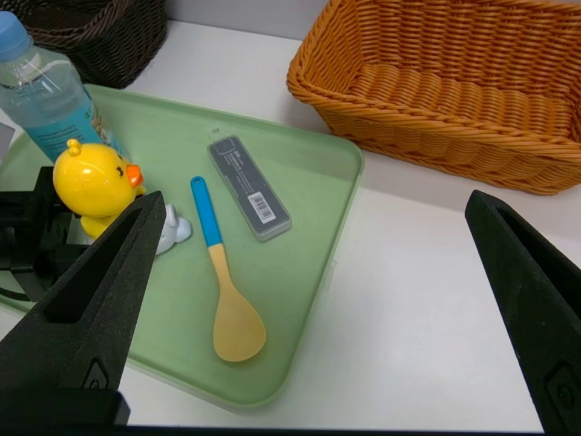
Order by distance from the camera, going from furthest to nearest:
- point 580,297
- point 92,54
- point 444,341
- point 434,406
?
point 92,54, point 444,341, point 434,406, point 580,297

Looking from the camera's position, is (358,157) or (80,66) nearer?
(358,157)

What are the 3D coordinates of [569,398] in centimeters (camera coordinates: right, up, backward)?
(5.0, -3.2, -7.1)

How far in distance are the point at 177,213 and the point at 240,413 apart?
190mm

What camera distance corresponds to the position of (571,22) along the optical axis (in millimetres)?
372

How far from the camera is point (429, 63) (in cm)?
44.4

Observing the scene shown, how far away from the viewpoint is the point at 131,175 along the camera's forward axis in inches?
11.40

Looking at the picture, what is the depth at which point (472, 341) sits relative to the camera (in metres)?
0.30

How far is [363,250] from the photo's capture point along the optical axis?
346mm

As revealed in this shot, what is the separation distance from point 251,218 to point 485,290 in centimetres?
20.4

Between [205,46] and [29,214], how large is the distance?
0.34m

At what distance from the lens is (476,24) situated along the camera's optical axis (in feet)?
1.32

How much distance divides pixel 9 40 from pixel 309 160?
26.2 centimetres

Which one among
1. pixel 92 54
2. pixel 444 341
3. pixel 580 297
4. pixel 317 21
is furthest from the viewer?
pixel 92 54

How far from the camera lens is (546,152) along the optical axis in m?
0.29

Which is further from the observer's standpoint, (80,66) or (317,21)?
(80,66)

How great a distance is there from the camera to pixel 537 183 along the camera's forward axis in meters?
0.34

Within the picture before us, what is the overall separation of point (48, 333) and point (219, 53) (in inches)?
20.07

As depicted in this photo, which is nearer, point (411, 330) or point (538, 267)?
point (538, 267)

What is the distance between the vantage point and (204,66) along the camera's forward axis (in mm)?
502

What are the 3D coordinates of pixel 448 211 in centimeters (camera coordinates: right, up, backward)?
(14.4, 0.6, -36.2)

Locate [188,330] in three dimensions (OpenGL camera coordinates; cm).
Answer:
(-8.3, -9.2, -31.5)

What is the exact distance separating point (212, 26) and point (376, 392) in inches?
20.00
